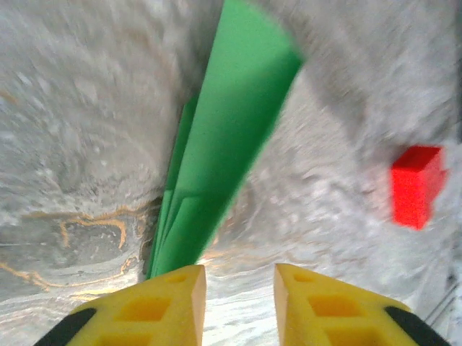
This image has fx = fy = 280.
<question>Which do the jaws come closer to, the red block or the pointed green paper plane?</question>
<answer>the pointed green paper plane</answer>
